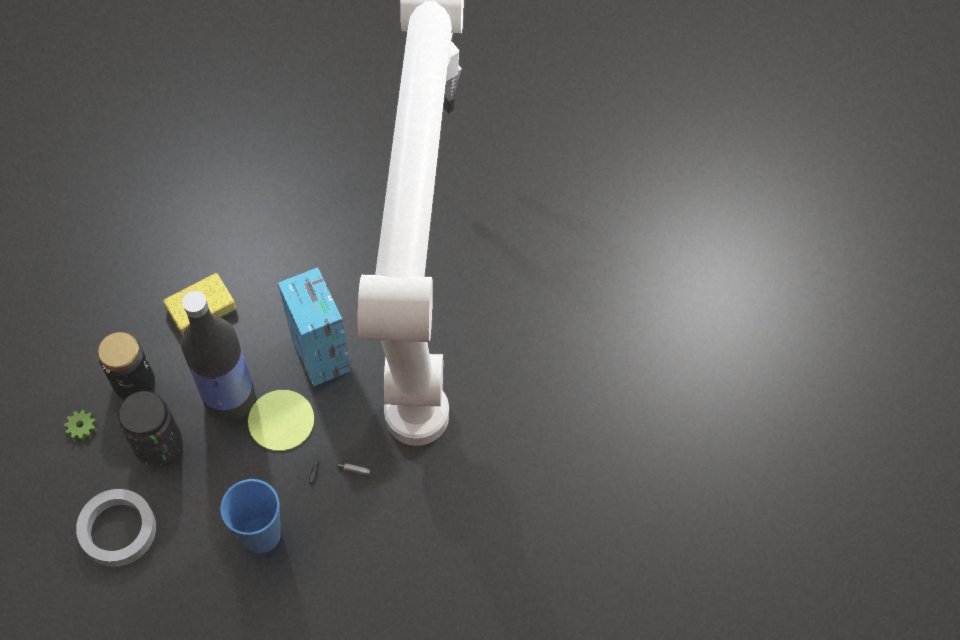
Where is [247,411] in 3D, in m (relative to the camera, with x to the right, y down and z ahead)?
(-0.339, 0.133, 2.084)

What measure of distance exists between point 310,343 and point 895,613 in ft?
2.909

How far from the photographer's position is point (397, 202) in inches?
64.17

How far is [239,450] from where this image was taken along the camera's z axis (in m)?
2.061

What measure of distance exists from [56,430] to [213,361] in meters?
0.322

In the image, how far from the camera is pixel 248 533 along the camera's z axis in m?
1.885

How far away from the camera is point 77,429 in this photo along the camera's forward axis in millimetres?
2060

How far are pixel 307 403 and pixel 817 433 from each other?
2.444 ft

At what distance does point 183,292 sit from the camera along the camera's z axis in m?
2.144

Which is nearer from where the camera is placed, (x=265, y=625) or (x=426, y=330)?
(x=426, y=330)

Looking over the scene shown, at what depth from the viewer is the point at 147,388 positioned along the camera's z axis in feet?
6.830

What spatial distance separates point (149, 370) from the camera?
81.45 inches

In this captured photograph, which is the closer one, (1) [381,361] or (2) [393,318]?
(2) [393,318]

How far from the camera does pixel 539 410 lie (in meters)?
2.092

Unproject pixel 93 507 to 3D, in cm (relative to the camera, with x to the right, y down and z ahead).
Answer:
(-54.0, 26.2, 199.5)

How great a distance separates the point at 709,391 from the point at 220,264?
0.769 m

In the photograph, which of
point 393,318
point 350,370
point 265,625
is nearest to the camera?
point 393,318

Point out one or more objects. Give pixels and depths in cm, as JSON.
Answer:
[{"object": "coaster", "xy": [281, 420], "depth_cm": 207.9}, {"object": "bottle", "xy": [216, 361], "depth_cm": 191.4}]
